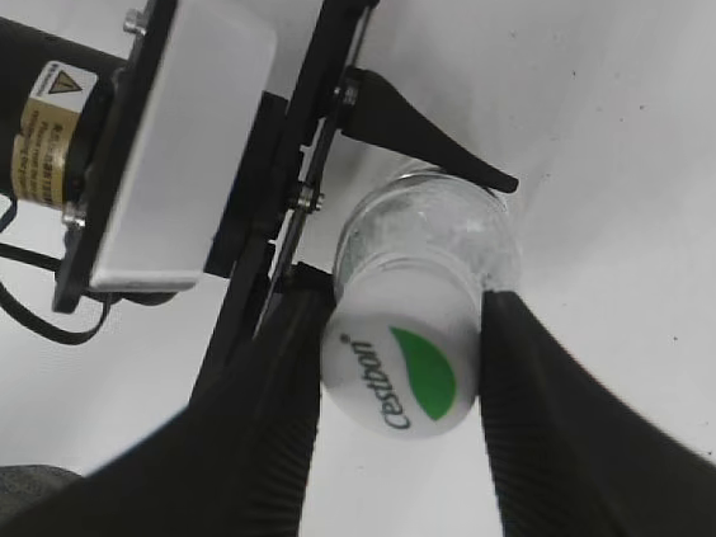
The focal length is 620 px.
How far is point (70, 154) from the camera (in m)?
0.189
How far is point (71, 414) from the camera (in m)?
0.337
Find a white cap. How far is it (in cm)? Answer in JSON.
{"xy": [401, 334], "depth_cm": 11.2}
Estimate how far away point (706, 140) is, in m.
0.283
